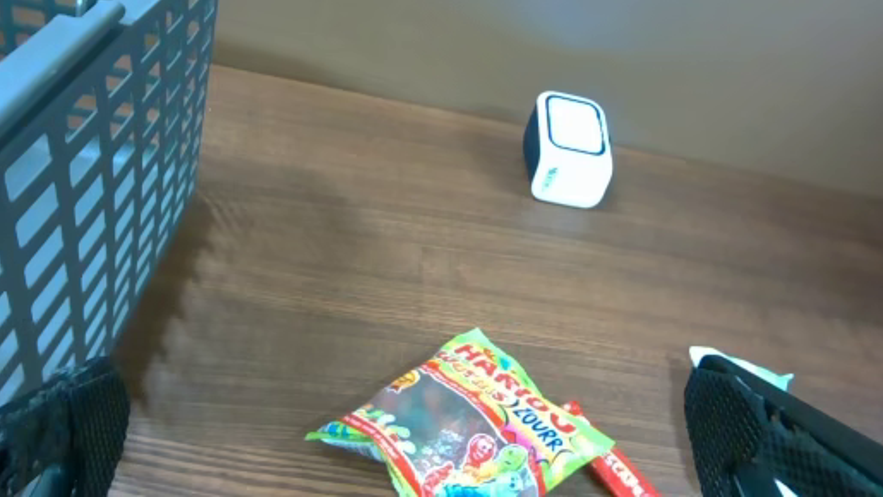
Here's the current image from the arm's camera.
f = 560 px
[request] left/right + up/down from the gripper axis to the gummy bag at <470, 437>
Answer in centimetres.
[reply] It's 3.8 centimetres right and 22.9 centimetres down in the gripper's frame.
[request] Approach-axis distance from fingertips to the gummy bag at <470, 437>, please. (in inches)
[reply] The gummy bag at <470, 437>: 7.1 inches.
